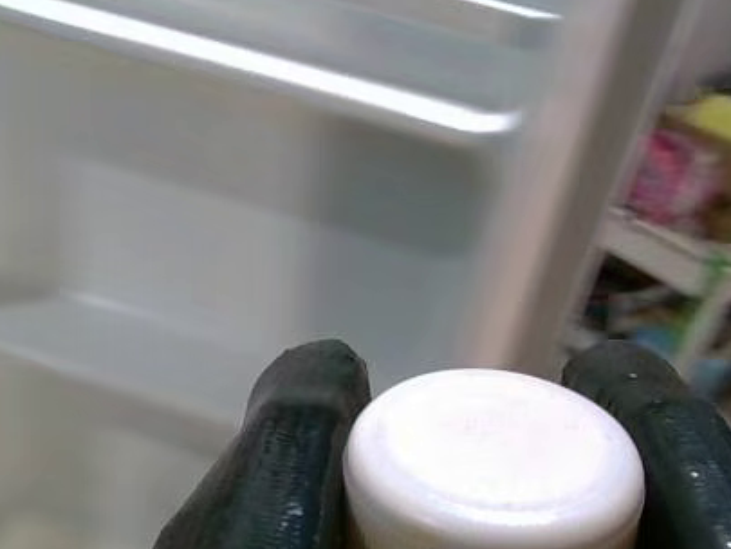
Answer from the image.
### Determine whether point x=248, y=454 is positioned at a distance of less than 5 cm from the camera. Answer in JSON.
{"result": false}

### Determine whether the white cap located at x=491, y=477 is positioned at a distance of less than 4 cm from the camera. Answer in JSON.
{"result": false}

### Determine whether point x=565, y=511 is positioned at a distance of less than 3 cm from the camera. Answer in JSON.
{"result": false}

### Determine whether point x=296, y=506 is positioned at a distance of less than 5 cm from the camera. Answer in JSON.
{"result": false}

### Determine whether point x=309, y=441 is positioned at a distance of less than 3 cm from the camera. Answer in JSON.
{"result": false}

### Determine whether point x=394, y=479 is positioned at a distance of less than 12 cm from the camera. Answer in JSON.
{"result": true}

